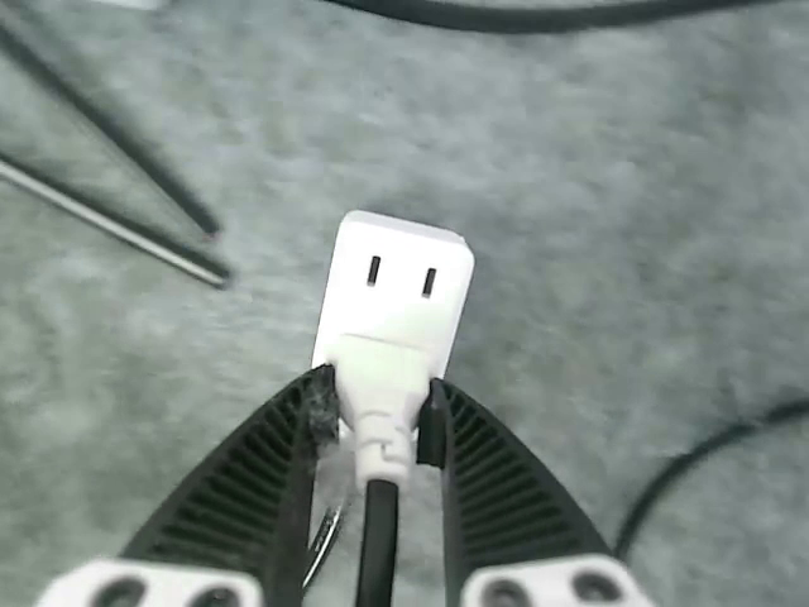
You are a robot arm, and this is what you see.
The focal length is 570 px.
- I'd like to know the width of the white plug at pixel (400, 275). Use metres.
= 0.031
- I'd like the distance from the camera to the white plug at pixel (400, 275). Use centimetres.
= 12.2
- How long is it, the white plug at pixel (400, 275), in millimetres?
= 51
